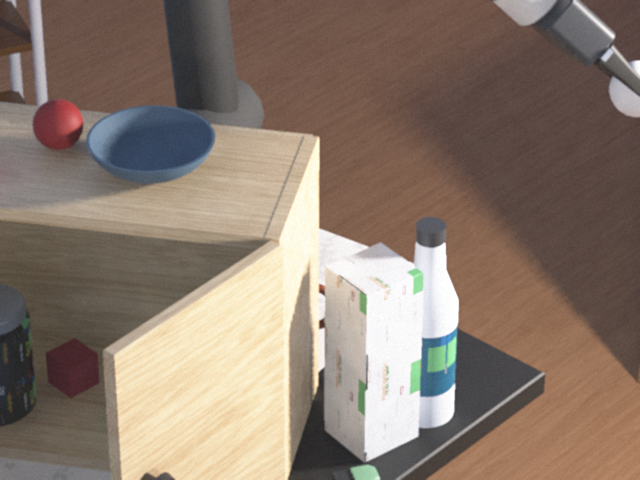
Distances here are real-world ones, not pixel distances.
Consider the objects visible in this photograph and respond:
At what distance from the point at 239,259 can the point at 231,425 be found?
26.3cm

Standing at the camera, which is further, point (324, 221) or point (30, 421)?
point (324, 221)

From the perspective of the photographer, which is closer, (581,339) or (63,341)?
(63,341)

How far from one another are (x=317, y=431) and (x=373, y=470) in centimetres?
10.2

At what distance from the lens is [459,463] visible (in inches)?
139.57

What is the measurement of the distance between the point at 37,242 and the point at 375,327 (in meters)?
0.394

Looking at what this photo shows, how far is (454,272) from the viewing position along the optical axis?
3.979 meters

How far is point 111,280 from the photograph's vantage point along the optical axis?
238.3 cm

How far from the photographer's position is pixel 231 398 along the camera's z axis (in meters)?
2.105

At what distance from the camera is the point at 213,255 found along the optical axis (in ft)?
7.675

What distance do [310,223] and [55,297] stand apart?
327 mm

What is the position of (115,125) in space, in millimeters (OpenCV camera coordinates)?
(-199, -111, 2210)

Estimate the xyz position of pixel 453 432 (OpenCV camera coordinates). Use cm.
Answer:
(13.7, 19.8, 233.9)

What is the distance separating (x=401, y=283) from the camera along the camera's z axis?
220.5cm

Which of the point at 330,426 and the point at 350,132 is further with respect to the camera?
the point at 350,132

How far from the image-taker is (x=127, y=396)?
1.975m

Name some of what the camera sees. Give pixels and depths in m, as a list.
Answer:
- bowl (150, 143): 2.216 m
- cube (72, 367): 2.344 m

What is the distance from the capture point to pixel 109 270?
2.376 meters
